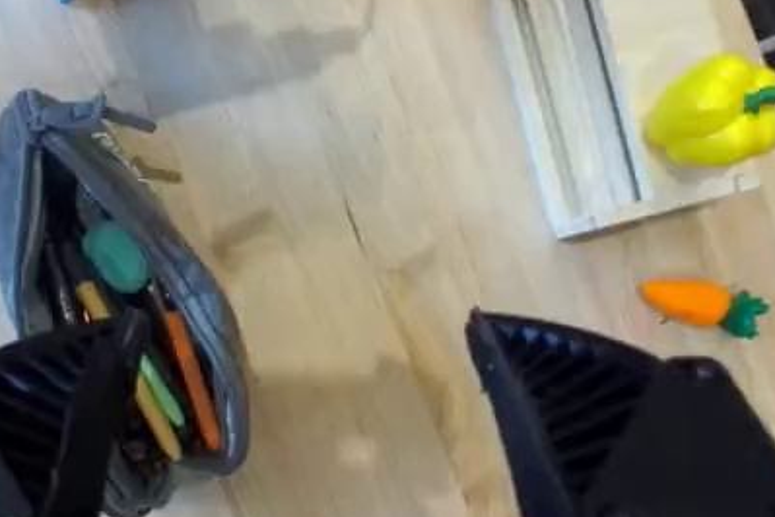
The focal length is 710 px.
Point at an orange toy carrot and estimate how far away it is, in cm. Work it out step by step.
Pixel: (696, 302)
Opposite edges: (640, 288), (756, 317)
Size in the image = sqrt((756 - 640)**2 + (317 - 288)**2) = 120 px
Actual size ~ 7.7 cm
Depth = focal length * actual size / size in the image = 710 * 7.7 / 120 = 45.6 cm
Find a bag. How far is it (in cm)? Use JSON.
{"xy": [63, 181], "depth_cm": 36.3}
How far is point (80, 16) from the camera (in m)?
0.44
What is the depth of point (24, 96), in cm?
37.3
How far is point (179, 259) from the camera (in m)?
0.35
